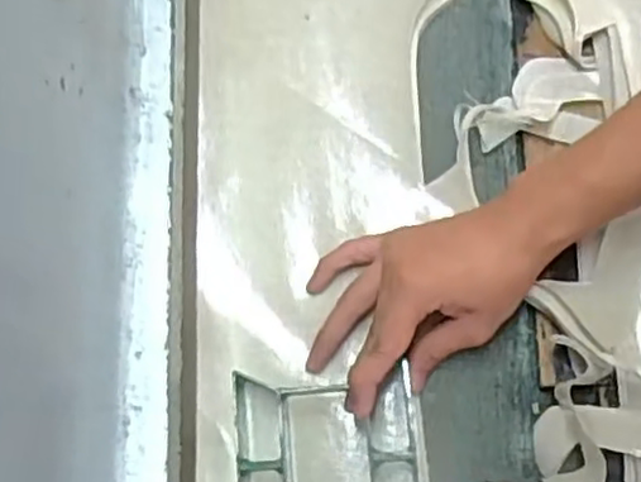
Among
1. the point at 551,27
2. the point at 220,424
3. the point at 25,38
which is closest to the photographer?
the point at 25,38

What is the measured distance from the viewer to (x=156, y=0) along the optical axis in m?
0.493

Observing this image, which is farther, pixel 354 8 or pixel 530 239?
pixel 354 8

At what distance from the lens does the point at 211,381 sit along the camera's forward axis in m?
0.522

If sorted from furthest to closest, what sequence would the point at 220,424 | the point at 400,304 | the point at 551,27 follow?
1. the point at 551,27
2. the point at 220,424
3. the point at 400,304

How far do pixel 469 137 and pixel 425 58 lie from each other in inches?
3.05

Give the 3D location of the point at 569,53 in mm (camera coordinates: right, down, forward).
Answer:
(169, -125, 555)

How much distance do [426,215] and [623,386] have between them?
6.53 inches

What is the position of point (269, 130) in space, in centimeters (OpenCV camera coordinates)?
(-3.3, -7.3, 56.6)

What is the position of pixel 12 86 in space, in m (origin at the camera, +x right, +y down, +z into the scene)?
(-0.153, -0.075, 0.427)

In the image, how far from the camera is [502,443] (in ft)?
1.621

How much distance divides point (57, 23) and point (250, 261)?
0.189 meters

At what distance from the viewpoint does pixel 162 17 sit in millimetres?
491

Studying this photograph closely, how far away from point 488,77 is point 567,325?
7.33 inches

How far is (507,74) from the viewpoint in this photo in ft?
1.864

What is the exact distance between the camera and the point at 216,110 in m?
0.572

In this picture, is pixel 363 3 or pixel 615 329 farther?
pixel 363 3

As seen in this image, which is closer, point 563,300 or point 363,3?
point 563,300

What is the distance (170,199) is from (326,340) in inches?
5.24

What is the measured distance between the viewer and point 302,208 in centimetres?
54.9

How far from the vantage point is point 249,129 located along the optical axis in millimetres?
567

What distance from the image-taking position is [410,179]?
0.540m
